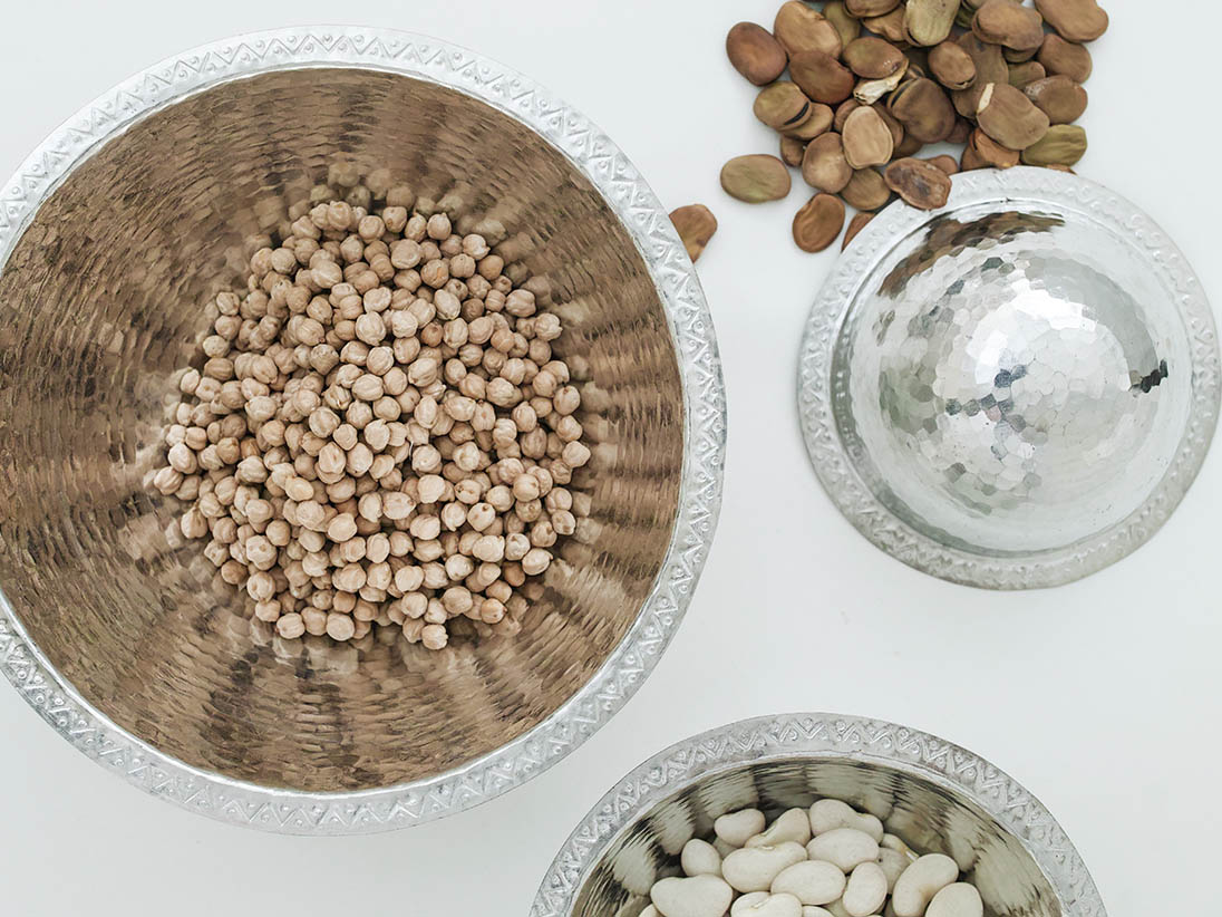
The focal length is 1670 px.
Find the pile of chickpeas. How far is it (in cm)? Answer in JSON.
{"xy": [379, 428], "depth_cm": 53.0}
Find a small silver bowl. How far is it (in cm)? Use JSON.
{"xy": [1008, 380], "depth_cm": 51.1}
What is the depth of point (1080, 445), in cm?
51.3
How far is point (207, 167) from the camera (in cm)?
51.9
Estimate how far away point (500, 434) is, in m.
0.537
